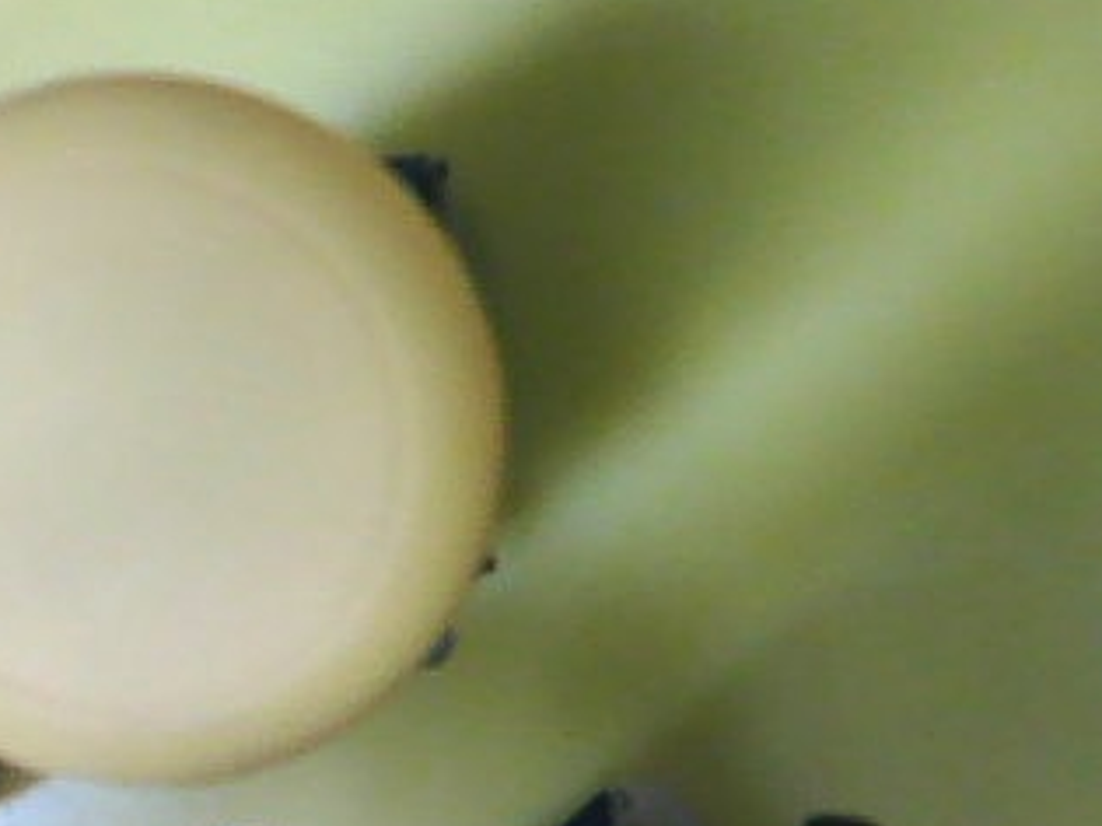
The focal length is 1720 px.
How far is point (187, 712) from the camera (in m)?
0.092
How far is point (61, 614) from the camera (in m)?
0.092
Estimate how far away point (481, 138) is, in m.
0.163
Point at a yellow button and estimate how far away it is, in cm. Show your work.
Pixel: (148, 414)
Endpoints: (110, 778), (183, 82)
Size in the image = sqrt((183 - 110)**2 + (778 - 82)**2) = 700 px
Real size ~ 3.7 cm
Depth = focal length * real size / size in the image = 1720 * 3.7 / 700 = 9.1 cm
